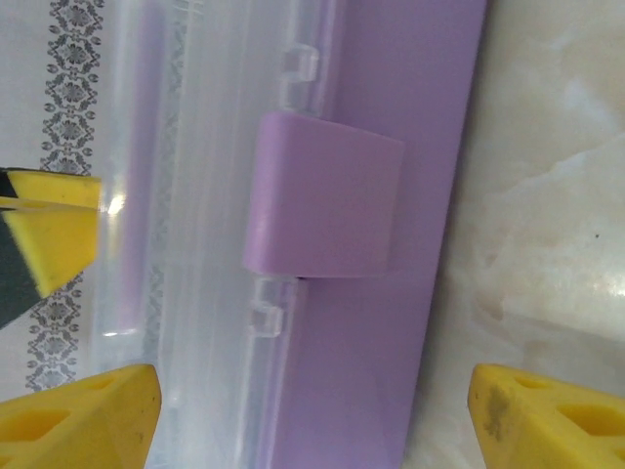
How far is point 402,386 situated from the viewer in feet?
0.506

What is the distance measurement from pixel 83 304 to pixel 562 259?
71.1 cm

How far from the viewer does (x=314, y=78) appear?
0.357 feet

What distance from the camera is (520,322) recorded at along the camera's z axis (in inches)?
5.37

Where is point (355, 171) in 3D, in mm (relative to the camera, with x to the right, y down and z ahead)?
(13, -21, 118)

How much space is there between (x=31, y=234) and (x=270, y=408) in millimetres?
106

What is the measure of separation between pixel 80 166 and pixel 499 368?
69.9cm

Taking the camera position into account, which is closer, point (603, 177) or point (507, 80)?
point (603, 177)

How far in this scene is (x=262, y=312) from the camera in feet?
0.379

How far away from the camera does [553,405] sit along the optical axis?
0.069 m

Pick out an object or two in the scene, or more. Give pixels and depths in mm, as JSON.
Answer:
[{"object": "lilac latch", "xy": [322, 195], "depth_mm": 113}]

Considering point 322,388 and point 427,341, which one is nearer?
point 322,388

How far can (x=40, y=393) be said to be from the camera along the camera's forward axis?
7.5 centimetres

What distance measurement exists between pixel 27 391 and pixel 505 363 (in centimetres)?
75.3

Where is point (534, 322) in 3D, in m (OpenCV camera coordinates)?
(0.077, 0.029, 0.132)

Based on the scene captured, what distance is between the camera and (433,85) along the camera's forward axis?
5.28 inches

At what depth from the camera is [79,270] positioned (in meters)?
0.153

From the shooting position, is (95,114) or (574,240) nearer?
(574,240)
